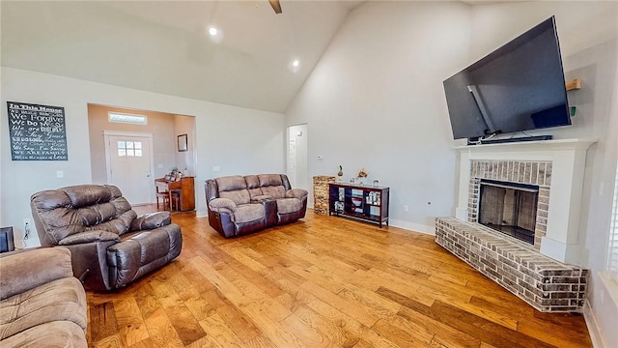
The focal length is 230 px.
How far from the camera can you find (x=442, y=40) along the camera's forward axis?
3.73m

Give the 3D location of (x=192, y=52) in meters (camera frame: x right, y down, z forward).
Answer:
(-2.05, -2.13, 4.13)

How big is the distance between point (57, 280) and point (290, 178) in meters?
5.55

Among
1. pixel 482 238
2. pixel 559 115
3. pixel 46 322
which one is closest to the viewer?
pixel 46 322

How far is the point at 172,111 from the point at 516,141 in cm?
566

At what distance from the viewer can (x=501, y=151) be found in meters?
2.88

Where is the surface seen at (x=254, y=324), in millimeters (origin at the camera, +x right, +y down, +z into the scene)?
(-436, 1199, 1875)

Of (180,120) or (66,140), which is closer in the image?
(66,140)

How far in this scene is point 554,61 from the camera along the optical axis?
202cm

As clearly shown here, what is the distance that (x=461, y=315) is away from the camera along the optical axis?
6.44 ft

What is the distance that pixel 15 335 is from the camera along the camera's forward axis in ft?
3.79

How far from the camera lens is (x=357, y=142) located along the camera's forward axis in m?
4.99

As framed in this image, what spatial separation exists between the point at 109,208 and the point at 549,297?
4658mm

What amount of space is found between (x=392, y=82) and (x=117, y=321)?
193 inches

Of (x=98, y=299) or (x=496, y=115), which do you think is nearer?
(x=98, y=299)

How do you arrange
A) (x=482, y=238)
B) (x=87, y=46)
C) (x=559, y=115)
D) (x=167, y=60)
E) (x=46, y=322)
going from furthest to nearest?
(x=167, y=60) → (x=87, y=46) → (x=482, y=238) → (x=559, y=115) → (x=46, y=322)

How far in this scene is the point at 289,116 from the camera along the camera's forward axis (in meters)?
6.60

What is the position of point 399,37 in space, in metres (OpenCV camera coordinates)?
(1.62, -2.45, 4.21)

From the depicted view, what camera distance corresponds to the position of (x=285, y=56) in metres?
5.07

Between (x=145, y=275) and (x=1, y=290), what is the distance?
1.22m

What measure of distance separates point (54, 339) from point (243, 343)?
1.03 m

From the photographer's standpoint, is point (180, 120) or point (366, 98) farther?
point (180, 120)

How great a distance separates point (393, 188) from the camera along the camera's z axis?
4.46 meters
